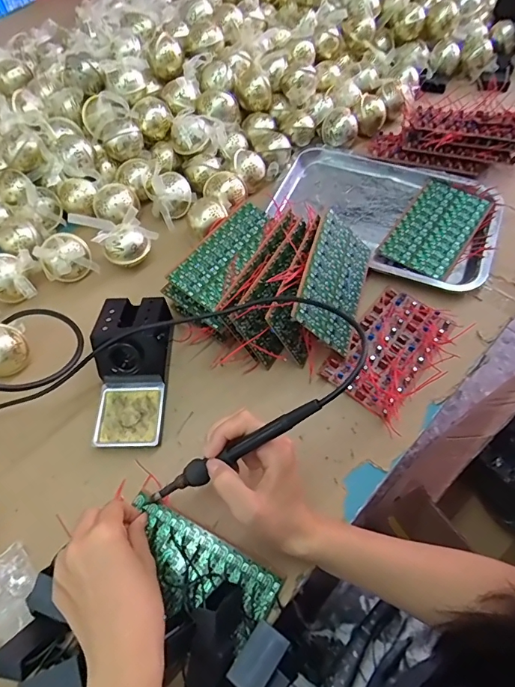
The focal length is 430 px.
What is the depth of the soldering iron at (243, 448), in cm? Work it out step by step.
Edges: (153, 494), (317, 411)
Physical size parallel to the image plane ≈ 15.5 cm
Apparent size = √((317 − 153)² + (494 − 411)²) = 184 px
Depth = focal length × physical size ÷ apparent size = 430 × 15.5 ÷ 184 = 36.2 cm
